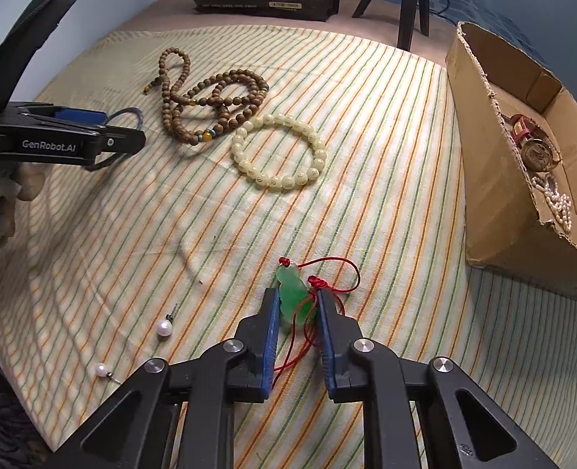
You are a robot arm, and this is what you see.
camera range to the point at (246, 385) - 7 cm
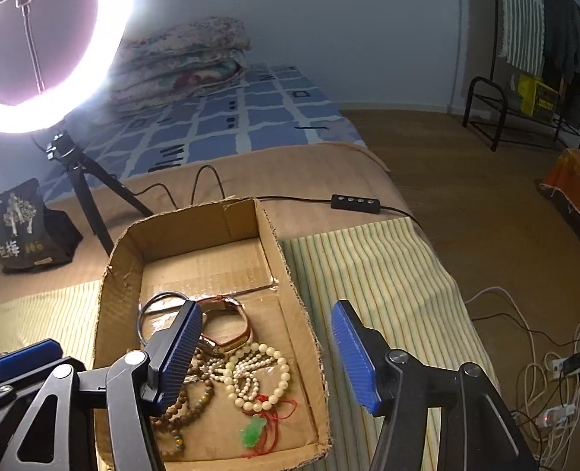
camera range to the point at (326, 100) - 75 cm
